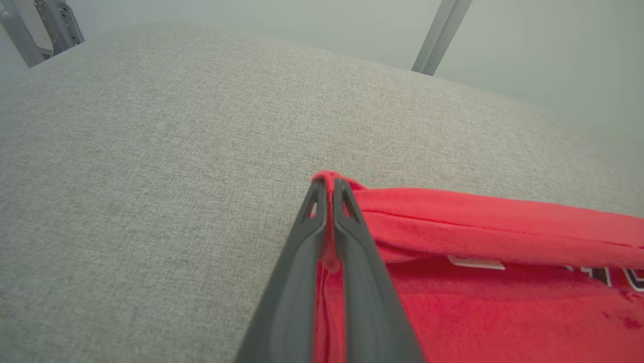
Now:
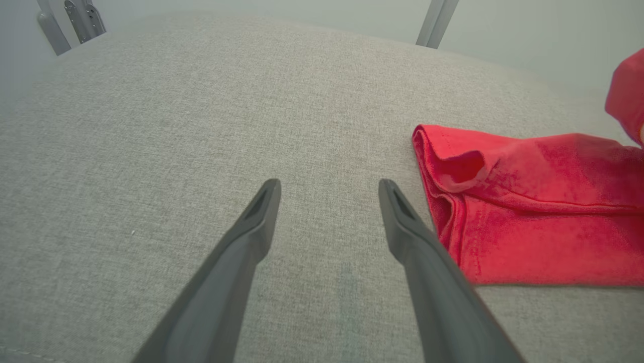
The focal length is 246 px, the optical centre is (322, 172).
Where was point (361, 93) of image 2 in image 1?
[362, 156]
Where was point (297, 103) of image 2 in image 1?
[284, 174]
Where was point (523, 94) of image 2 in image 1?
[535, 151]
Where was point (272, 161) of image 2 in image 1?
[248, 271]
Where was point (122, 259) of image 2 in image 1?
out of view
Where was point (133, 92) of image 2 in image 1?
[75, 155]
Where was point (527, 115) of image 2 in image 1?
[542, 183]
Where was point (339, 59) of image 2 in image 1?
[336, 104]
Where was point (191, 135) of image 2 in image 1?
[144, 229]
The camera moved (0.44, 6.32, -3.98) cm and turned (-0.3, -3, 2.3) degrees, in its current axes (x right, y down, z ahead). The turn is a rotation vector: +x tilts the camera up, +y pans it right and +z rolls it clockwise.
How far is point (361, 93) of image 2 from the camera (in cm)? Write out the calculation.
In image 1: (362, 156)
Lens distortion: small
Without the rotation = (362, 156) rotated by (0.3, 3, -2.3) degrees = (375, 153)
Shift in y = 153 - 93 = 60 px
Pixels from centre = 153 - 172 = -19 px
Depth = (focal length * move down - pixels from centre * move ahead) / shift = (246 * 6.32 - (-19) * (-3.98)) / 60 = (1554.72 - 75.62) / 60 = 1479.1 / 60 = 24.7 cm
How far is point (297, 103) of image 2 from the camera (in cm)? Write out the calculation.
In image 1: (284, 174)
Lens distortion: small
Without the rotation = (284, 174) rotated by (0.3, 3, -2.3) degrees = (297, 174)
Shift in y = 174 - 103 = 71 px
Pixels from centre = 174 - 172 = 2 px
Depth = (focal length * move down - pixels from centre * move ahead) / shift = (246 * 6.32 - 2 * (-3.98)) / 71 = (1554.72 - (-7.96)) / 71 = 1562.68 / 71 = 22.0 cm
